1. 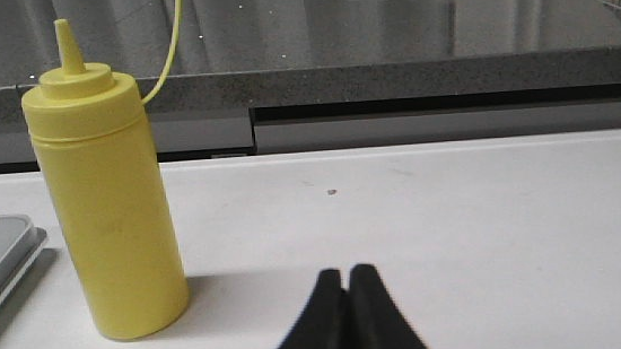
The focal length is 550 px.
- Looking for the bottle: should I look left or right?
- left
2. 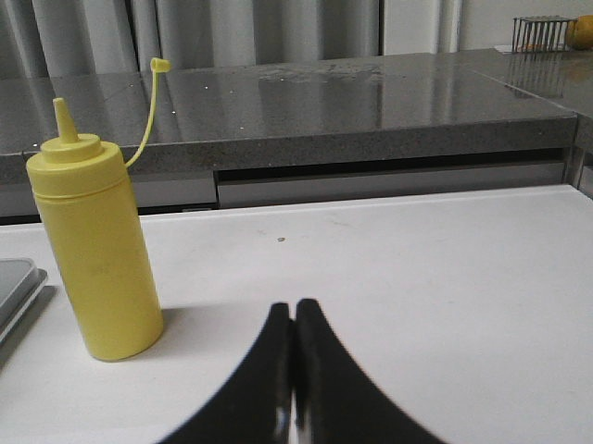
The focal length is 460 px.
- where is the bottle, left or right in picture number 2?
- left
